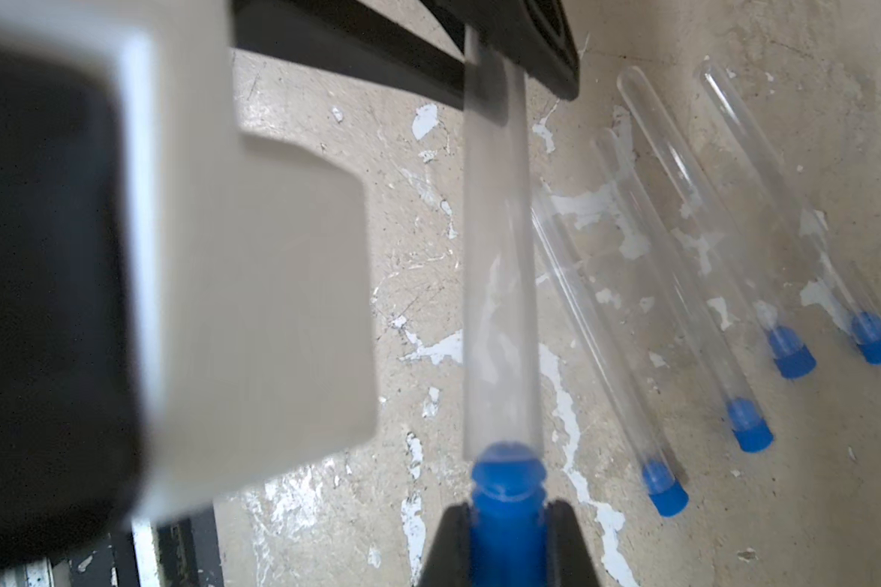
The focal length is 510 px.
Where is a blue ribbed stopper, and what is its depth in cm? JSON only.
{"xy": [507, 567], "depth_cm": 8.5}
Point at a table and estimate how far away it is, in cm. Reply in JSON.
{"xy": [875, 541], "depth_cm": 25.2}
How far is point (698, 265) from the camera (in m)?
0.253
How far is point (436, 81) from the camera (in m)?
0.117
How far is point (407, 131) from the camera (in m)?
0.249
